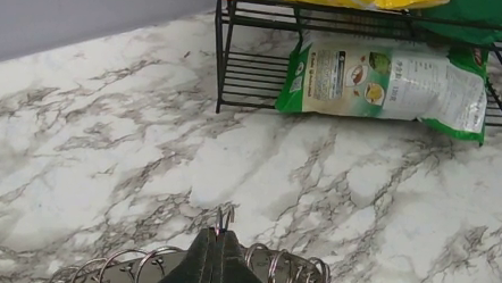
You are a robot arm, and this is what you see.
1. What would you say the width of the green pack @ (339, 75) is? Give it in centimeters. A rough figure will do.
Roughly 9 cm.
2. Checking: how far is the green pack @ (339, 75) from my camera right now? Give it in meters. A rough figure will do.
Roughly 0.53 m.
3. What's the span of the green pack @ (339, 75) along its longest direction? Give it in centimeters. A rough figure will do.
Roughly 25 cm.
